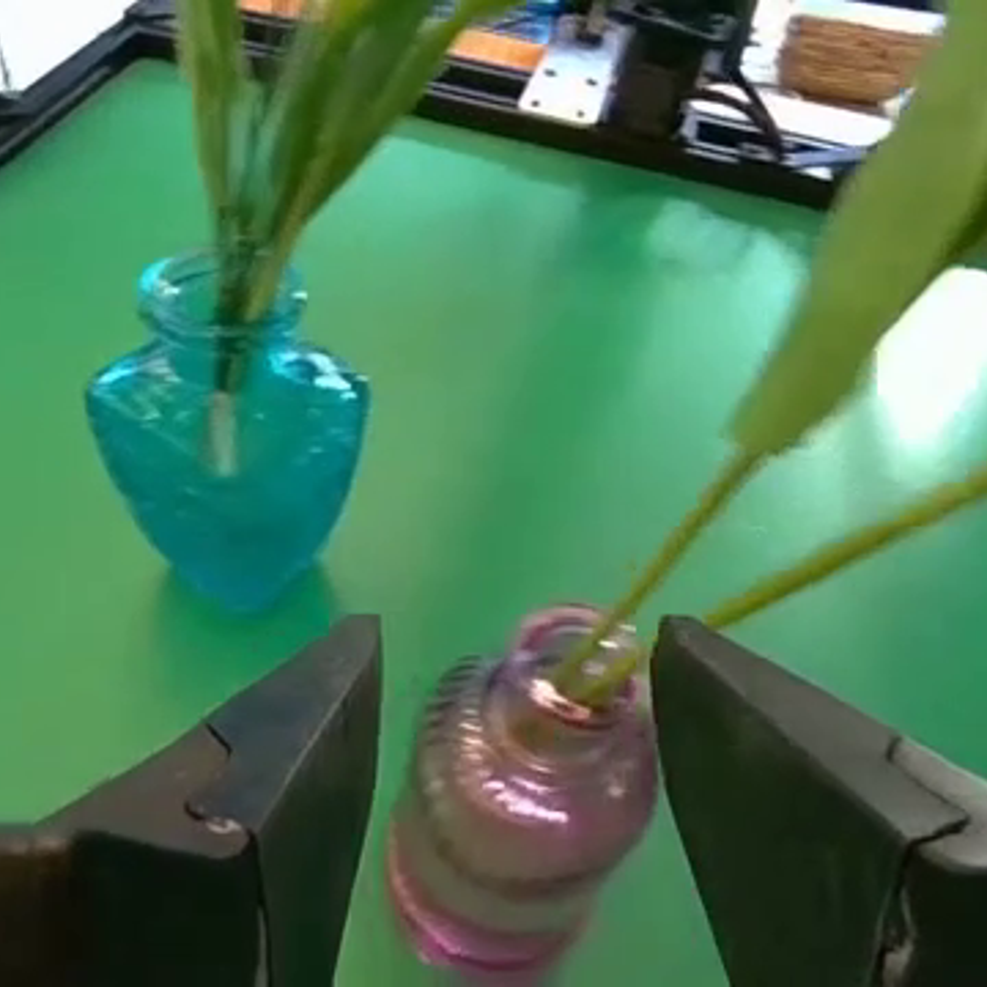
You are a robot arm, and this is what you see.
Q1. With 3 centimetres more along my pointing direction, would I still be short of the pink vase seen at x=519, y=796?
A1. yes

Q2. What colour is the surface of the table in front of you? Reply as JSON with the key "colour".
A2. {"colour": "green"}

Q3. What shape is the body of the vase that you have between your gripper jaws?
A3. It is rounded, like a small bottle with a narrower neck.

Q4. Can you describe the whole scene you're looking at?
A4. Two glass vases, one blue and one pink, stand on a green tabletop with green stems in them. My dark gripper jaws are on either side of the pink one. Behind the table's black edge there is some cluttered equipment, including a metal plate and black cables.

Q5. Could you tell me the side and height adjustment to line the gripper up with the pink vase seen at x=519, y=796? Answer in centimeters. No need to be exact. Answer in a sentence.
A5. The in-plane displacement between the gripper axis and the pink vase seen at x=519, y=796 amounts to 1 centimetre right and 6 centimetres down.

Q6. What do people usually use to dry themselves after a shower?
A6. A towel

